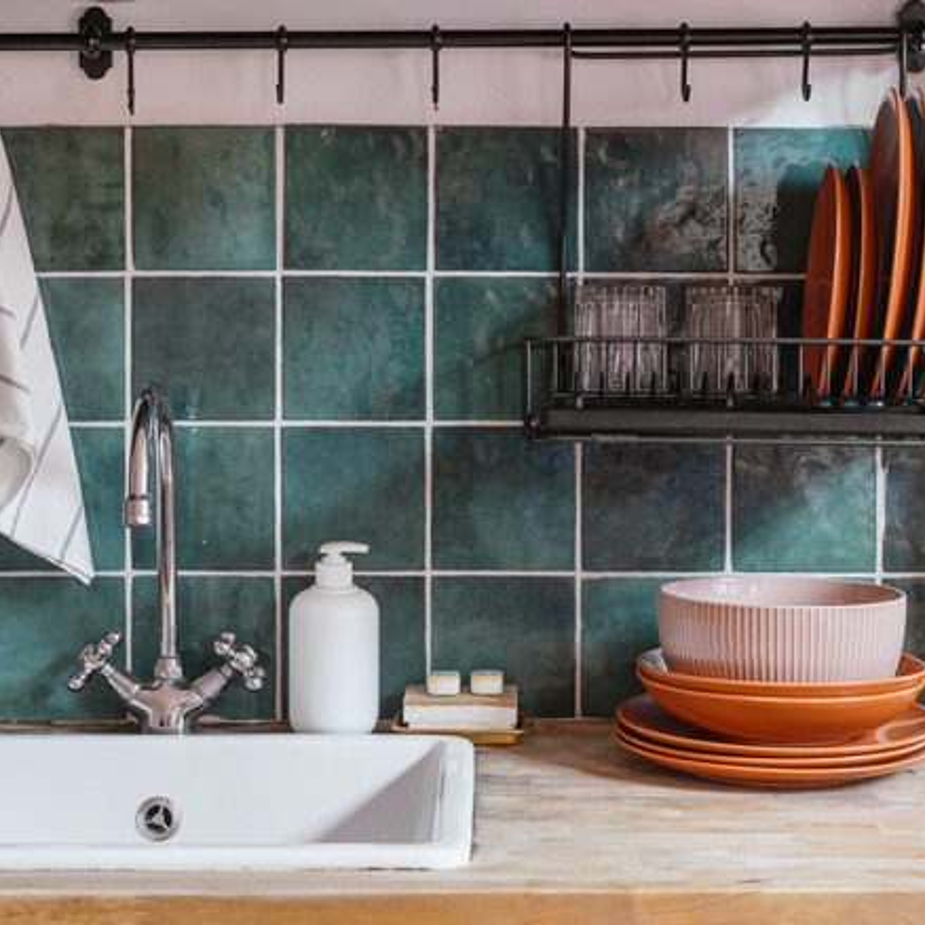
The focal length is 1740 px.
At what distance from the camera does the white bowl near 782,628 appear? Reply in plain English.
The camera is separated from the white bowl near 782,628 by 1.38 m.
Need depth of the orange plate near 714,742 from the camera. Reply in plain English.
Along the camera's viewing axis, the orange plate near 714,742 is 1.40 m out.
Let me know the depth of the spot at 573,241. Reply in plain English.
The scene depth at the spot at 573,241 is 1.59 m.
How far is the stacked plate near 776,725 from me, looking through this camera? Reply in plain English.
The distance between the lens and the stacked plate near 776,725 is 1.38 m.
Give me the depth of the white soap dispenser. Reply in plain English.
Measured from the camera, the white soap dispenser is 1.51 m away.
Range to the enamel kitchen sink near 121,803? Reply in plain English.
Relative to the camera, the enamel kitchen sink near 121,803 sits at a depth of 1.49 m.
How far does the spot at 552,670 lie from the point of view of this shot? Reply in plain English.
The spot at 552,670 is at a depth of 1.60 m.
